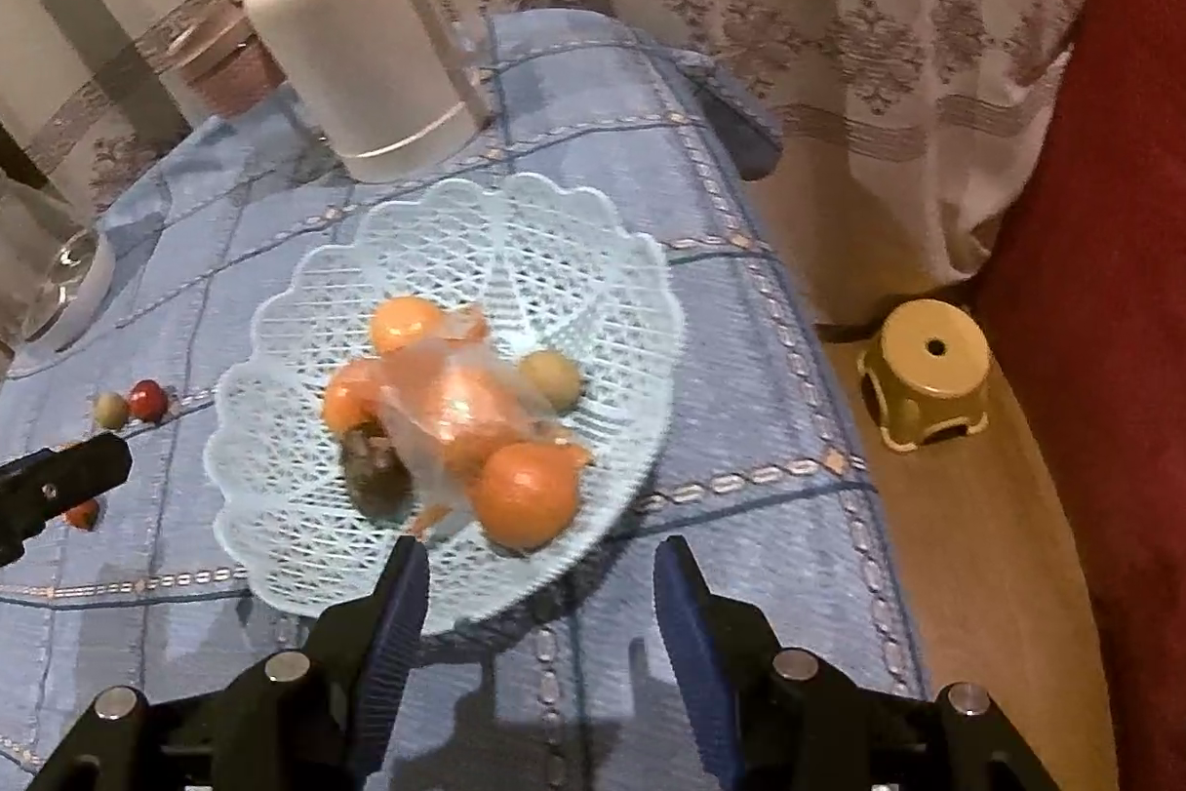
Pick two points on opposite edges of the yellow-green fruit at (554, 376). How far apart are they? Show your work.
True size ≈ 2.7 cm
Opposite edges: (533, 353), (577, 400)
Size in pixels = sqrt((577 - 533)^2 + (400 - 353)^2) = 64 px
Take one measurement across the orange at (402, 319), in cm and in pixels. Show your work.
True size ≈ 3.5 cm
Opposite edges: (370, 335), (434, 304)
Size in pixels = sqrt((434 - 370)^2 + (335 - 304)^2) = 71 px
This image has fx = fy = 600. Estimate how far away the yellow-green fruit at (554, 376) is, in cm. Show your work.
Distance from the camera = focal length * true size / size in pixels = 600 * 2.7 / 64 = 25.3 cm
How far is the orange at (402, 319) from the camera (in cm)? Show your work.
Distance from the camera = focal length * true size / size in pixels = 600 * 3.5 / 71 = 29.6 cm
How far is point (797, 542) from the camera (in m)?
0.205
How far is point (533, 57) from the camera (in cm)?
44.1
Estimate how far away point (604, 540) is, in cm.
22.9
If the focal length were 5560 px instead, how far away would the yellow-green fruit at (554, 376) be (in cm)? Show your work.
Distance from the camera = focal length * true size / size in pixels = 5560 * 2.7 / 64 = 234.6 cm
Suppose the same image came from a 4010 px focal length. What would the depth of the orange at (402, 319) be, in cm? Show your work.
Distance from the camera = focal length * true size / size in pixels = 4010 * 3.5 / 71 = 197.7 cm
